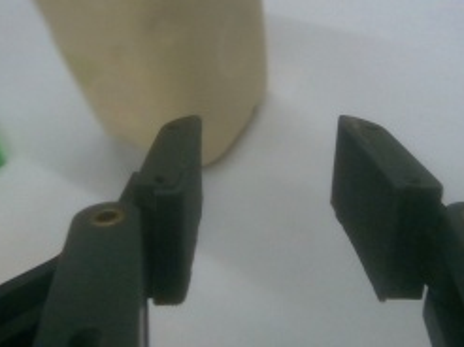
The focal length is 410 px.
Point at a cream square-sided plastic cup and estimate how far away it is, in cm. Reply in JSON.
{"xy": [136, 23], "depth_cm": 15.0}
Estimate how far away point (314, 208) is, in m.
0.200
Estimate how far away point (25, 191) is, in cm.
22.8
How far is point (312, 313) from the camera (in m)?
0.167
